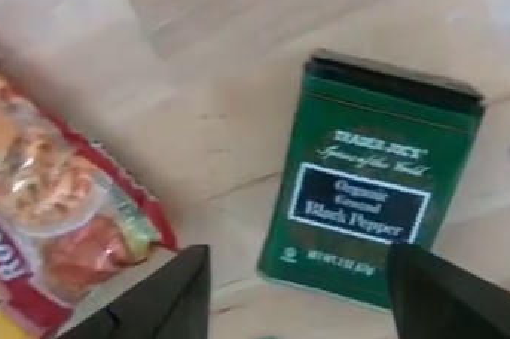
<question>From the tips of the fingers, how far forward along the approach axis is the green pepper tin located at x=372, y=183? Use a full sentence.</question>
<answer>The gripper's remaining advance to be level with the green pepper tin located at x=372, y=183 is 54 millimetres.</answer>
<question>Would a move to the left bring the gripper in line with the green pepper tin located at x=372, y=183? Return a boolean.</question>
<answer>false</answer>
